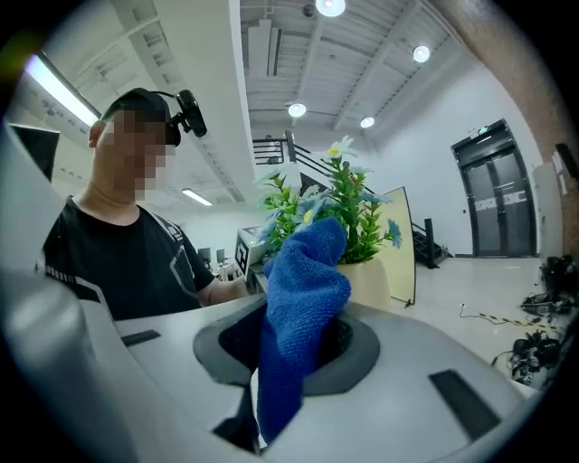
1. I want to know how far point column 232, row 276 is from the camera. [feet] Leave out the unit.
12.6
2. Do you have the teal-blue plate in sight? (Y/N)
N
3. Locate the cloth with one point.
column 303, row 303
